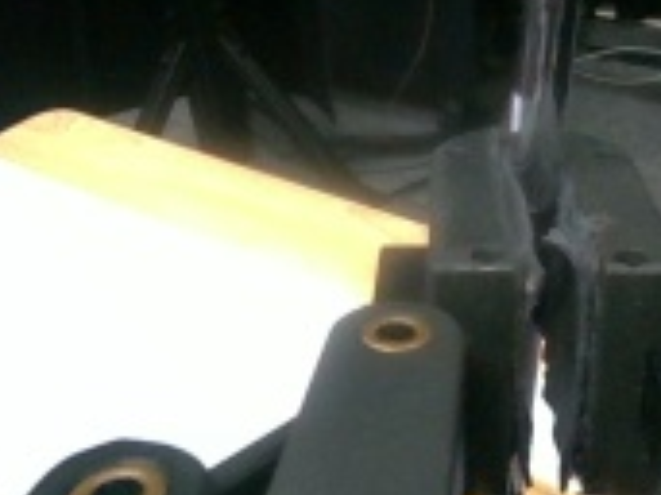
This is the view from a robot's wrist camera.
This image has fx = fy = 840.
<question>the camera and pixel (152,291) more than 0.7 feet apart? Return a boolean.</question>
<answer>True</answer>
<question>Which object, pixel (83,67) or pixel (639,380), has more distance to the camera?</question>
<answer>It's pixel (83,67).</answer>
<question>Could you estimate how far pixel (284,21) is from the camera (feet)?</question>
<answer>Depth: 5.3 feet.</answer>
<question>Please report the distance between the lens and pixel (260,1). Use feet.</question>
<answer>Close to 5.3 feet.</answer>
<question>please estimate depth for pixel (299,25)
Use feet.</question>
<answer>Around 5.2 feet.</answer>
<question>Find the distance between pixel (369,40) and the camera. Use feet.</question>
<answer>Its depth is about 5.4 feet.</answer>
